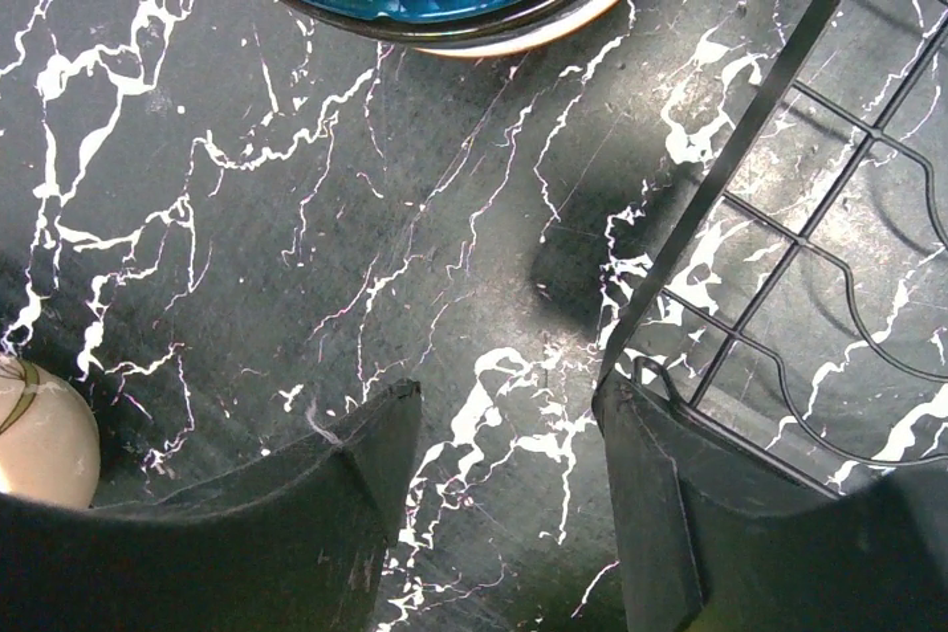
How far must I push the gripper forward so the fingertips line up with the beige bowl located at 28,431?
around 0.033 m

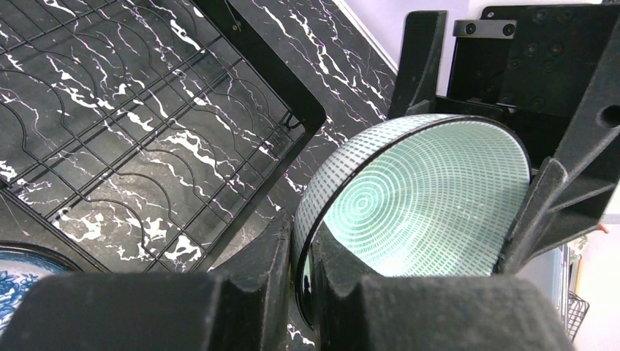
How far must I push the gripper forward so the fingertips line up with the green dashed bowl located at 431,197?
around 0.006 m

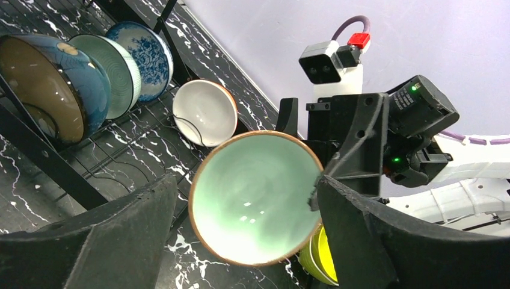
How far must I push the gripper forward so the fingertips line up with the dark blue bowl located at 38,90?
around 0.133 m

